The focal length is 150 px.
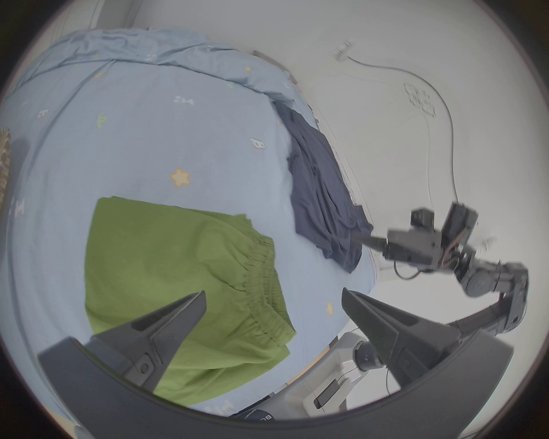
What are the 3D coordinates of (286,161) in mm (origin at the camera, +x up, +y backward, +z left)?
(181, -436, -37)

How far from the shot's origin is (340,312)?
0.364 meters

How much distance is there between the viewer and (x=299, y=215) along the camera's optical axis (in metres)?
0.364

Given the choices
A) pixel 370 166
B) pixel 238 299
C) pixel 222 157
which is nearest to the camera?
pixel 238 299

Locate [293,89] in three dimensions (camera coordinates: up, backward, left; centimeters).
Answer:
(66.7, -60.6, -9.6)

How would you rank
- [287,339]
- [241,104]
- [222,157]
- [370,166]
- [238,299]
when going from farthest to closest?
[370,166]
[241,104]
[222,157]
[238,299]
[287,339]

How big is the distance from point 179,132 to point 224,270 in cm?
28.5

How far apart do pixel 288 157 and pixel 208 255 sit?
1.235 feet

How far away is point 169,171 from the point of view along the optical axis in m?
0.217

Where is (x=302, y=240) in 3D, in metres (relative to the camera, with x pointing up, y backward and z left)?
(-0.050, -0.359, -0.070)

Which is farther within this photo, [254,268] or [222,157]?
[222,157]

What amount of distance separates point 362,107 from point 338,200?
58.8 centimetres

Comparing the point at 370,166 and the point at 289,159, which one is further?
the point at 370,166

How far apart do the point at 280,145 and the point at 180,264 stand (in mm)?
432

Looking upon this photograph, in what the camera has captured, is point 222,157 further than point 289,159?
No

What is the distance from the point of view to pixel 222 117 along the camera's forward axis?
13.19 inches

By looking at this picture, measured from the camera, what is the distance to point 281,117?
0.524 metres

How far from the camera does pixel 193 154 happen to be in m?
0.255

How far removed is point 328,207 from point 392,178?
0.417 metres

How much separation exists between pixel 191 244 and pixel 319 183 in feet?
1.406

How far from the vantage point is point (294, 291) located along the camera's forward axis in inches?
11.58

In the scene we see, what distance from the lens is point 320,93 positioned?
796mm

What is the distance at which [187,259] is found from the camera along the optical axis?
0.170m
